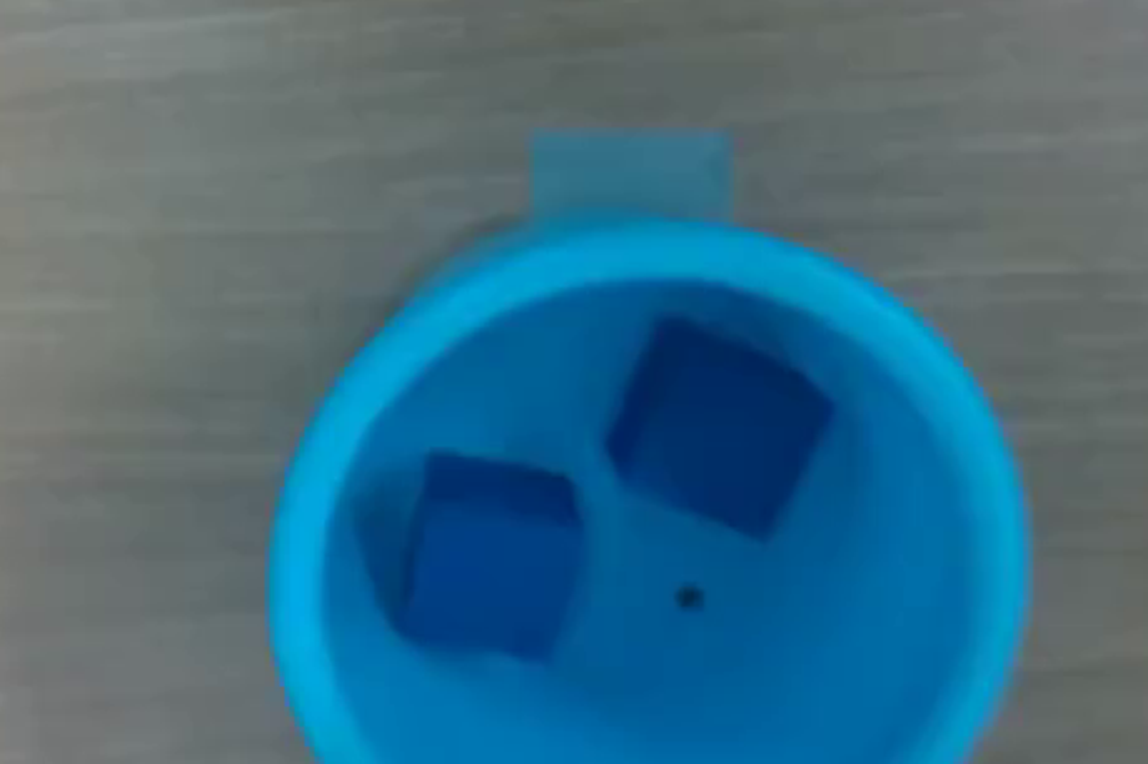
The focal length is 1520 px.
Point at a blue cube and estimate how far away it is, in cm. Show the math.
Position in the image: (719, 428)
Endpoints: (629, 388), (804, 468)
Size in pixels = sqrt((804 - 629)**2 + (468 - 388)**2) = 192 px
Real size ~ 3.1 cm
Depth = focal length * real size / size in pixels = 1520 * 3.1 / 192 = 24.5 cm
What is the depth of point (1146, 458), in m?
0.271
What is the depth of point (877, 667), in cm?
22.3
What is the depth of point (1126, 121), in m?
0.255
